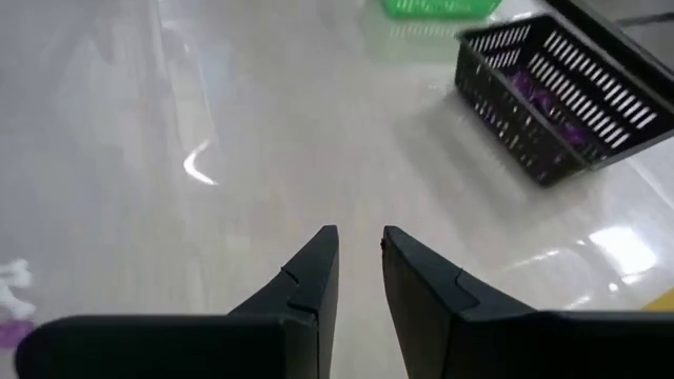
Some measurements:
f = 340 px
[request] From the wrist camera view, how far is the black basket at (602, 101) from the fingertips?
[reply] approximately 301 mm
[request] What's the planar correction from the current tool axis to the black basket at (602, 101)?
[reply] 220 mm right, 22 mm up
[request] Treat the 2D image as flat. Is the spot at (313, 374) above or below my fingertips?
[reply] below
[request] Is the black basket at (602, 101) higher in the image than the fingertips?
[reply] yes
